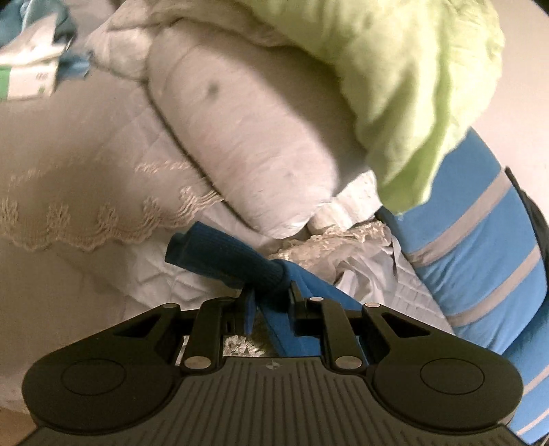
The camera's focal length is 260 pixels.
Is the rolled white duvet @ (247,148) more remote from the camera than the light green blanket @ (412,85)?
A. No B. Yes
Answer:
B
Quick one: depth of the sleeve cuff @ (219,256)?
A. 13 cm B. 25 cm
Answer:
A
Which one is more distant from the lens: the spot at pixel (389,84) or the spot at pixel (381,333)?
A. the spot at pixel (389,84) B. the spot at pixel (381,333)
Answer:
A
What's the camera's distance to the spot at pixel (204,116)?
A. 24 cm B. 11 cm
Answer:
A
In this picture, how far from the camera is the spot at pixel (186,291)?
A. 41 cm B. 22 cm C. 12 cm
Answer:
B
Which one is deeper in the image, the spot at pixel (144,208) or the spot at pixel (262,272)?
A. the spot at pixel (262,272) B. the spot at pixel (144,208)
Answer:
B
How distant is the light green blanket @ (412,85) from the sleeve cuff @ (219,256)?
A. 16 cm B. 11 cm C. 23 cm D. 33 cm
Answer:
A
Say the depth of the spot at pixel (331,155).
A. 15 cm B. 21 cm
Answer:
B
